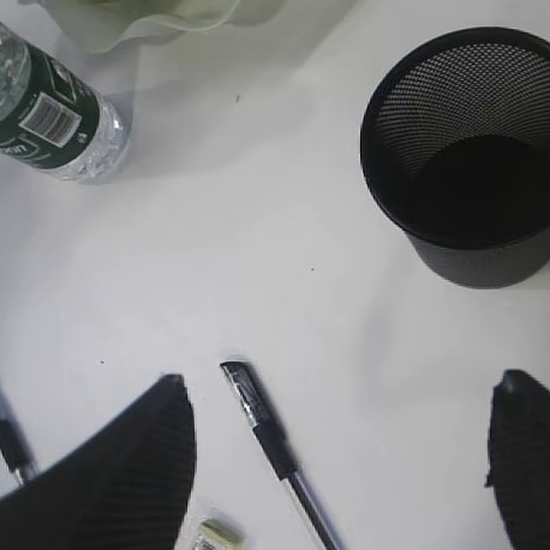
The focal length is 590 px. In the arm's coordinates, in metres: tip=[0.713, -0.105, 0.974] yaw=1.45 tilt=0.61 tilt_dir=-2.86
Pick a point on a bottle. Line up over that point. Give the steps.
Bottle: pixel (22, 105)
Going straight down, the gripper lands at: (427, 360)
Offset right in the image ≈ -0.191 m
Offset up in the image ≈ 0.128 m
Image right, in the arm's axes = (cos(yaw), sin(yaw)) = (cos(1.45), sin(1.45)) = (0.121, 0.993)
Image up, in the arm's axes = (-sin(yaw), cos(yaw)) = (-0.993, 0.121)
Move = offset right × image right + offset up × image up = -0.191 × (0.121, 0.993) + 0.128 × (-0.993, 0.121) = (-0.150, -0.174) m
New position = tip + move = (0.713, -0.105) + (-0.150, -0.174) = (0.563, -0.279) m
Distance to move = √((-0.150)² + (-0.174)²) = 0.230 m
Already lined up (within 0.02 m)? 0.230 ≥ 0.02, so no
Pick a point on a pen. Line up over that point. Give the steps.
Pen: pixel (270, 435)
Going straight down, the gripper lands at: (427, 360)
Offset right in the image ≈ -0.081 m
Offset up in the image ≈ -0.038 m
Image right, in the arm's axes = (cos(yaw), sin(yaw)) = (cos(1.45), sin(1.45)) = (0.121, 0.993)
Image up, in the arm's axes = (-sin(yaw), cos(yaw)) = (-0.993, 0.121)
Move = offset right × image right + offset up × image up = -0.081 × (0.121, 0.993) + (-0.038) × (-0.993, 0.121) = (0.028, -0.085) m
New position = tip + move = (0.713, -0.105) + (0.028, -0.085) = (0.741, -0.190) m
Distance to move = √(0.028² + (-0.085)²) = 0.089 m
Already lined up (within 0.02 m)? 0.089 ≥ 0.02, so no
